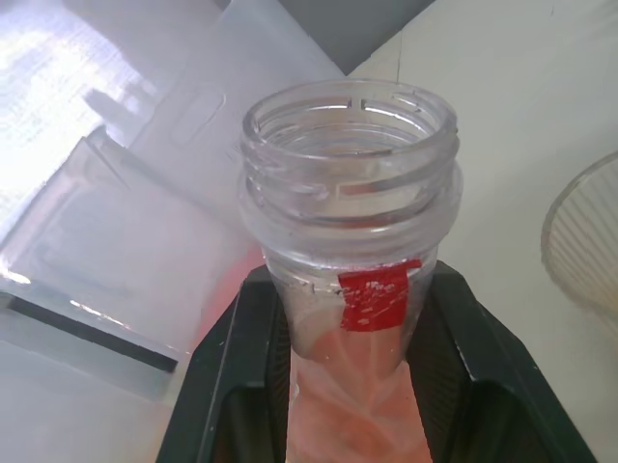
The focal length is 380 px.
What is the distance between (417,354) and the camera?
0.07 metres

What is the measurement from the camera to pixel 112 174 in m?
0.36

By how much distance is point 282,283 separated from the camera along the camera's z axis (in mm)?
68

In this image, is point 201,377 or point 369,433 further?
point 369,433

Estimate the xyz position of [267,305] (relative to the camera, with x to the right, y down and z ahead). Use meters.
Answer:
(-0.007, 0.014, 0.068)

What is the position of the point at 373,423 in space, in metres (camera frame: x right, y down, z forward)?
(0.014, 0.044, 0.084)

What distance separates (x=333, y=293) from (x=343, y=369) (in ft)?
0.07

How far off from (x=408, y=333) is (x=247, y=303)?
31mm

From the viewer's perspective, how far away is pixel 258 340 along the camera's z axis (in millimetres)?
61

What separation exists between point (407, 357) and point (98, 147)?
0.38 m

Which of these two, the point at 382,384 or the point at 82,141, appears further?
the point at 82,141

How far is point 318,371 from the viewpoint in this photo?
0.251 ft

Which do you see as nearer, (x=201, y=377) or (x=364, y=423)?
(x=201, y=377)

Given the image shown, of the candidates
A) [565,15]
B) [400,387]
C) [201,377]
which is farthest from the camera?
[565,15]

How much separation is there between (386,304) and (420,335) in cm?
1.5

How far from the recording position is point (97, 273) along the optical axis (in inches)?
13.24

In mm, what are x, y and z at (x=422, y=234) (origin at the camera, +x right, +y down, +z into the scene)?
(18, 1, 61)

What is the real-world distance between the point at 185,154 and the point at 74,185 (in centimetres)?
14.2

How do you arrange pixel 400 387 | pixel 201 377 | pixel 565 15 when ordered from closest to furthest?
pixel 201 377 < pixel 400 387 < pixel 565 15

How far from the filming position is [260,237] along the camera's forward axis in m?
0.07

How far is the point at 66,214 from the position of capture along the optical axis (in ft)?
1.04

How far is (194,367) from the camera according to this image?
0.193 ft
